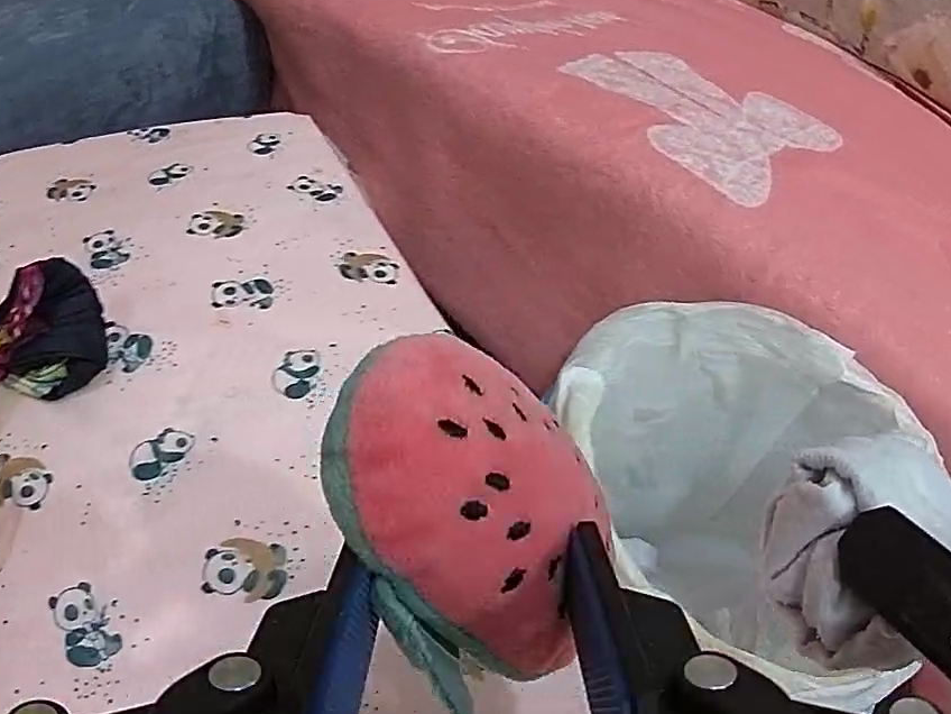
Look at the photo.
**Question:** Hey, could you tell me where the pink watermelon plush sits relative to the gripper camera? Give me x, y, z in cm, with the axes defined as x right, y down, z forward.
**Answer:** (-0.2, 1.9, 10.7)

